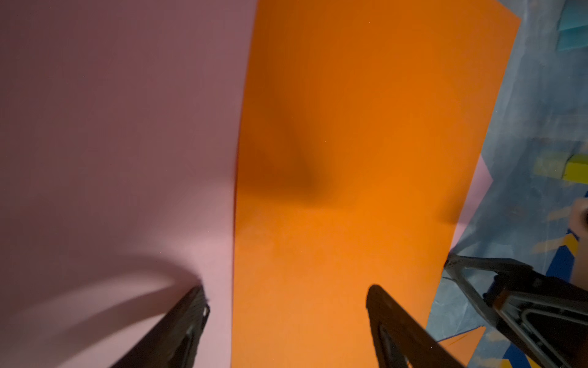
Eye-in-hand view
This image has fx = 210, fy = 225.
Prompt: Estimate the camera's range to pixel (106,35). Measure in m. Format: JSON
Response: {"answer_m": 0.060}

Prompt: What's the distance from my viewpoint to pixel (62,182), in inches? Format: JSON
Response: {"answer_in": 2.5}

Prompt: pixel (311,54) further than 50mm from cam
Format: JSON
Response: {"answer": true}

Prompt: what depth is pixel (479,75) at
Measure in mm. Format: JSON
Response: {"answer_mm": 146}

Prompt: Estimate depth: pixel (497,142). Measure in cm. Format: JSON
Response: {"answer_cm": 18.7}

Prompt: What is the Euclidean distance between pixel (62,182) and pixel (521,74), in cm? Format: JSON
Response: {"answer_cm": 30.2}

